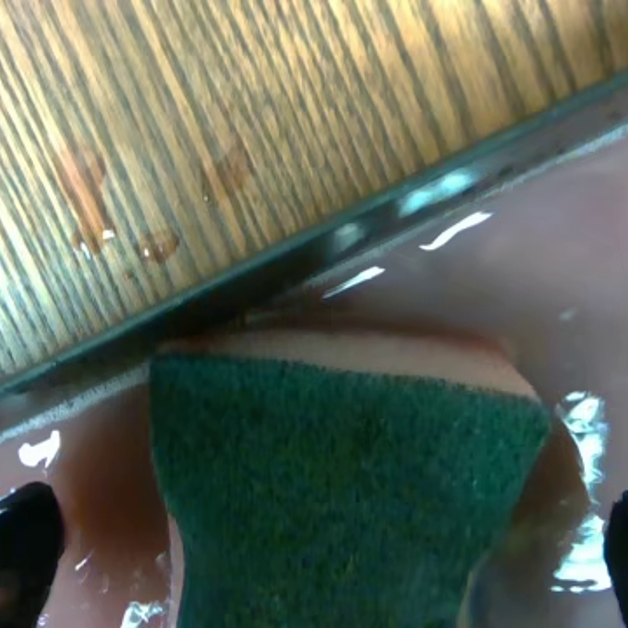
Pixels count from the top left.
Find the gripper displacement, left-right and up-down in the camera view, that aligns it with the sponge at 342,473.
Right by 0.2 centimeters, then up by 1.9 centimeters.
